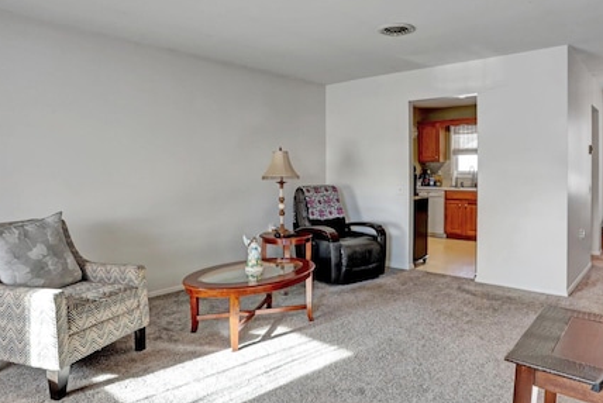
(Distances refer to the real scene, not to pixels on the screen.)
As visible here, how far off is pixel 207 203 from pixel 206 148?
0.58 m

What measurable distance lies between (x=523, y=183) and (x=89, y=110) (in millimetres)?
4098

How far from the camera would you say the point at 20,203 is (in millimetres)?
3196

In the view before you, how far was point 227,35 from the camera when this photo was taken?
3528mm

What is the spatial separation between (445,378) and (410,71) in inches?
139

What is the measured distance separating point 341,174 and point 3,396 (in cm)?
417

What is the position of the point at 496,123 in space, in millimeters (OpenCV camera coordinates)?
(2025, -819, 4261)

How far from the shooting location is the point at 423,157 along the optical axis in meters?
7.60

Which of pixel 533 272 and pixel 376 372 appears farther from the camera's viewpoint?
pixel 533 272

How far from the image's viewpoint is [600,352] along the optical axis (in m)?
1.27

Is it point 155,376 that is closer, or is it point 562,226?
point 155,376

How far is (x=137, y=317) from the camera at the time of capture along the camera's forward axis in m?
2.75

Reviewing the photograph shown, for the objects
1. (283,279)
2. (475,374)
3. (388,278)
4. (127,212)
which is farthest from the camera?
(388,278)

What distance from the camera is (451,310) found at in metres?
3.59

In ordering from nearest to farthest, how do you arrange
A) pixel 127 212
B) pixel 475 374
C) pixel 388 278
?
pixel 475 374 < pixel 127 212 < pixel 388 278

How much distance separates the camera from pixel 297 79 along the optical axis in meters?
5.26

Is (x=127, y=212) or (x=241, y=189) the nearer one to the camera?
(x=127, y=212)

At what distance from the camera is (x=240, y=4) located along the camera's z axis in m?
2.85

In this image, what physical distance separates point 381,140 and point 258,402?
365 cm

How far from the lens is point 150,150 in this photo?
3.91 meters

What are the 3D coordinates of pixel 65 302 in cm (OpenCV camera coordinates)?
(-124, 52, 227)

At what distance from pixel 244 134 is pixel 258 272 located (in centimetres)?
206

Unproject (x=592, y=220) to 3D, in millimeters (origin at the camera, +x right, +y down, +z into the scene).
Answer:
(3903, 240, 5607)
